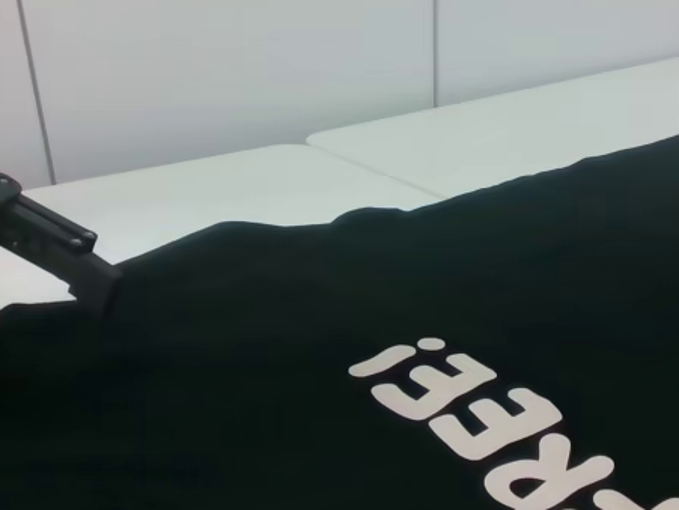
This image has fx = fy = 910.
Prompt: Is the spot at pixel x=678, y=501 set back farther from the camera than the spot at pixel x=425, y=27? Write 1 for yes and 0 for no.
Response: 0

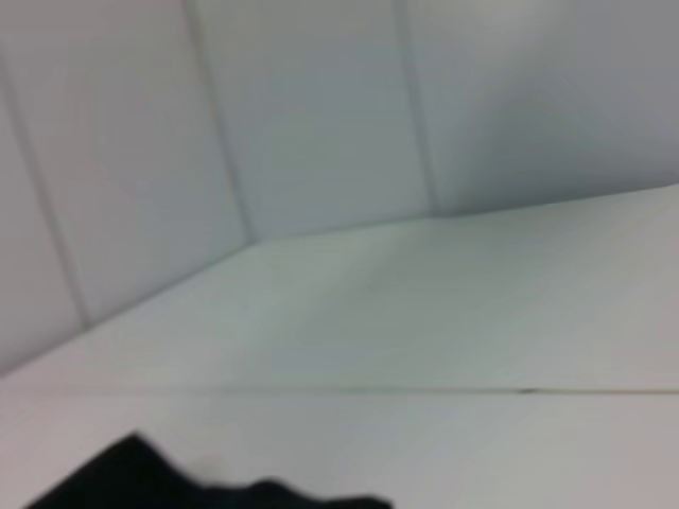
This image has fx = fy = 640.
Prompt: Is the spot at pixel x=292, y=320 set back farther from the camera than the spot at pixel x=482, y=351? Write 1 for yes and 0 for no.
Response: 1

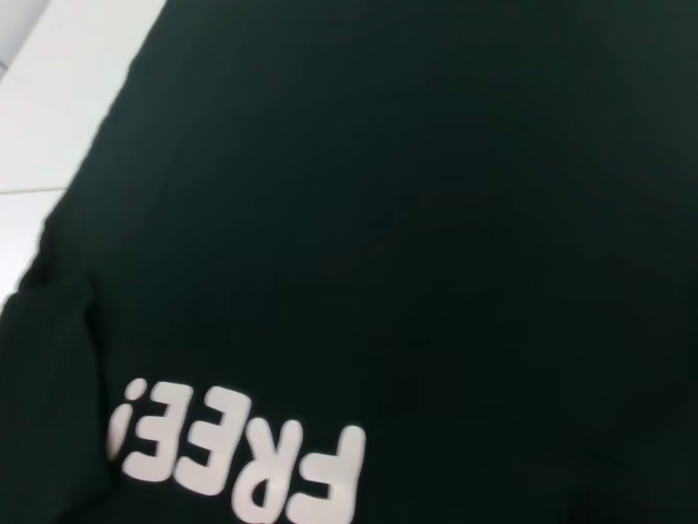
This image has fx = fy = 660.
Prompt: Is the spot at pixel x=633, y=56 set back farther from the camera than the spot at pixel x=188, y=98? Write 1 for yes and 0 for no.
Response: 0

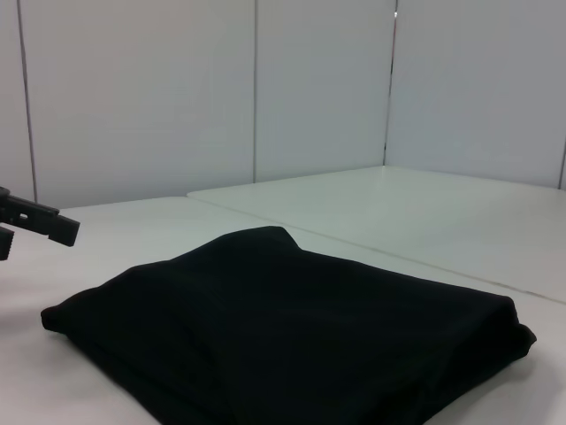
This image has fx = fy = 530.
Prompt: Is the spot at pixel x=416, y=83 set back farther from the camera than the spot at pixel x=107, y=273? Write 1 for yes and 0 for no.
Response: 1

